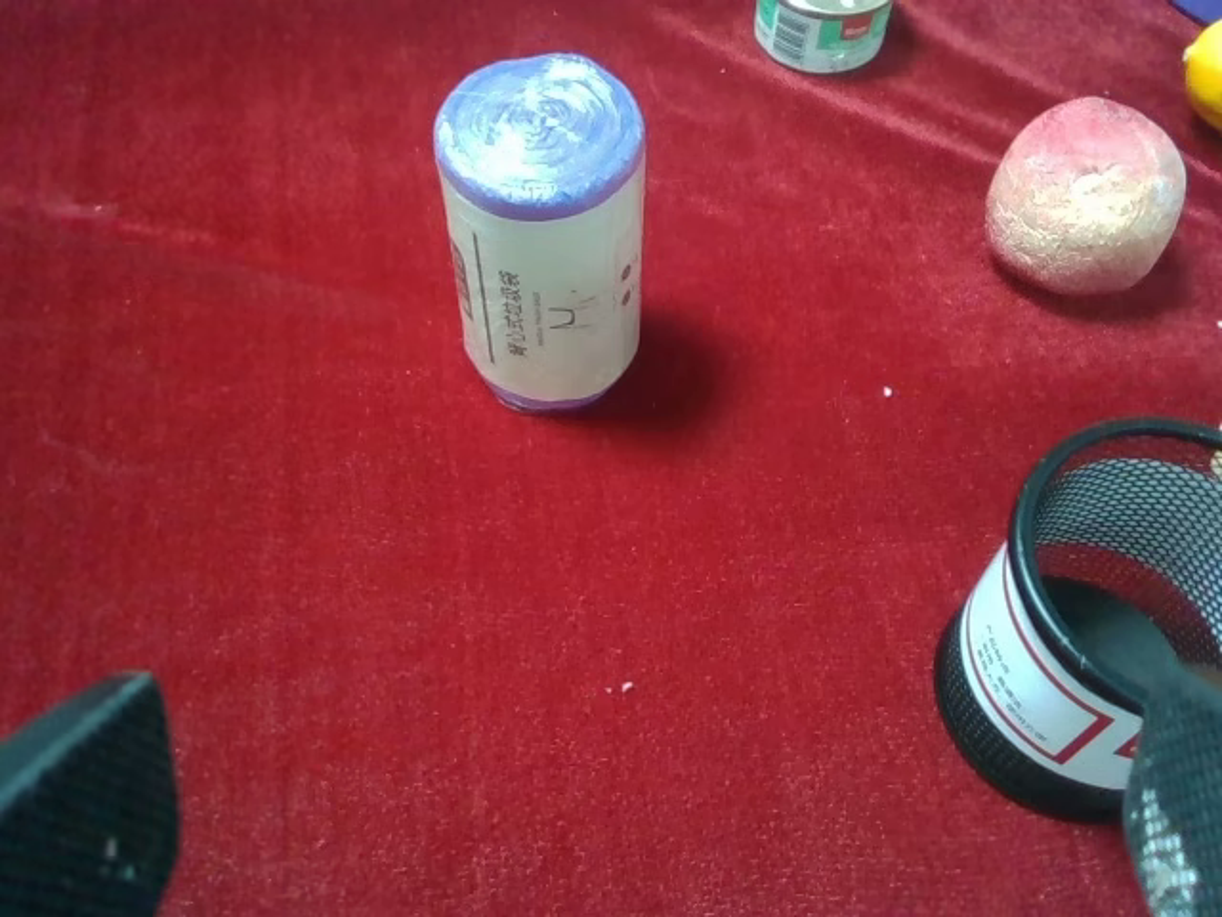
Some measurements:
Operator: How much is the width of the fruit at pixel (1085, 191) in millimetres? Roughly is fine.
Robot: 68
